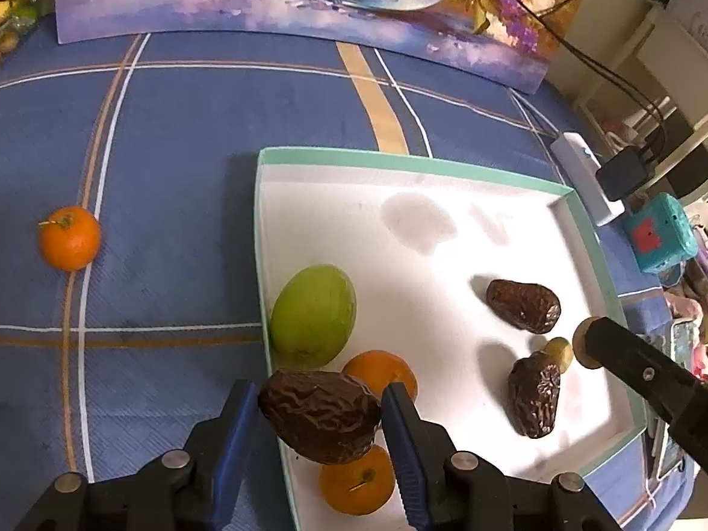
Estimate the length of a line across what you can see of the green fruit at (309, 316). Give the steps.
Real span ≈ 3.9 cm
Edge pixels: (271, 316), (355, 316)
Apparent span = 355 - 271 = 84 px
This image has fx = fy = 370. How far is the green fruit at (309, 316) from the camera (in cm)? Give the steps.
Depth = focal length · real span / apparent span = 370 · 3.9 / 84 = 17.2 cm
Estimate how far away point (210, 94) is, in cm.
24.5
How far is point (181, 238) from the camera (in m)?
0.198
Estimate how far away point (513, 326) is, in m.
0.232
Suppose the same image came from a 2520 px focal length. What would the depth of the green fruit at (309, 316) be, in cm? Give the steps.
Depth = focal length · real span / apparent span = 2520 · 3.9 / 84 = 117.0 cm
